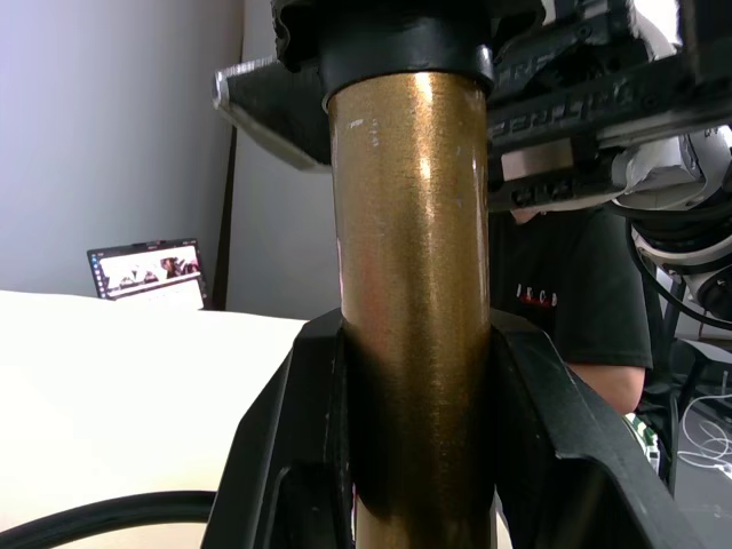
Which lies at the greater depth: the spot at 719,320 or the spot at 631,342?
the spot at 631,342

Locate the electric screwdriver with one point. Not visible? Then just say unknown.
unknown

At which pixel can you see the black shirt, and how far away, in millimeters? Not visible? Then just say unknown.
559,296, 742 millimeters

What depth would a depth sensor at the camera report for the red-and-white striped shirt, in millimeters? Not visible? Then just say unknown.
unknown

